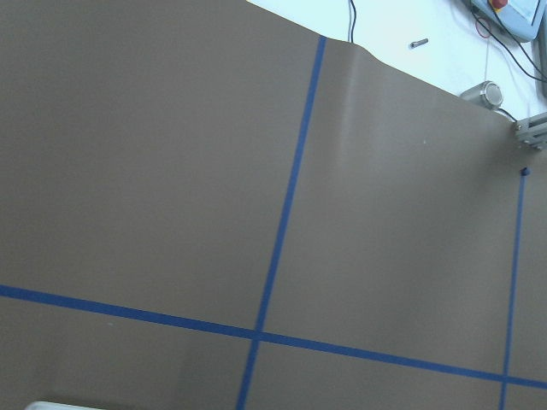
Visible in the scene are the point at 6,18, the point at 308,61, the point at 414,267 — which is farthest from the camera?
the point at 414,267

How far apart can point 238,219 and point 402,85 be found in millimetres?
327

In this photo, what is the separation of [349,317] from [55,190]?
1.259 ft

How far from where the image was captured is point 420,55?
29.53 inches

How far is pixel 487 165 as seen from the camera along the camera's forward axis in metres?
0.657

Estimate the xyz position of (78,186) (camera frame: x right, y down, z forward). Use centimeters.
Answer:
(-19.8, -2.1, 40.2)

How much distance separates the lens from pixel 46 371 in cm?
38.3

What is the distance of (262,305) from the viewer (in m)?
0.481

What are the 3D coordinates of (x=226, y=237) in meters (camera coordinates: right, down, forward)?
(-0.056, 0.035, 0.465)

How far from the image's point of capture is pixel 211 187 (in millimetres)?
461

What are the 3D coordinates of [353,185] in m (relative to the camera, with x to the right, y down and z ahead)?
(0.109, -0.030, 0.545)

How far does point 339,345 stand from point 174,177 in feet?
0.996

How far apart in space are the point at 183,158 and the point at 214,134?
47 millimetres

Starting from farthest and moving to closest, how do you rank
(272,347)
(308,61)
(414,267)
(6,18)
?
1. (414,267)
2. (308,61)
3. (272,347)
4. (6,18)

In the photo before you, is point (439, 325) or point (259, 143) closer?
point (259, 143)

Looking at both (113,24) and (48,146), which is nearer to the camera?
(48,146)

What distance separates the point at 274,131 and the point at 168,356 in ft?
0.949

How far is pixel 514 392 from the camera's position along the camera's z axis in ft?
2.189

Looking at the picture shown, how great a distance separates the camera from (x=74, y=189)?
0.401 meters

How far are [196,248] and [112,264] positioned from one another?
8.9 cm

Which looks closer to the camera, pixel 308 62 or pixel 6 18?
pixel 6 18

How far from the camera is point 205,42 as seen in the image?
0.466 m

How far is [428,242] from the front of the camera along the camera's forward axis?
59.8 centimetres
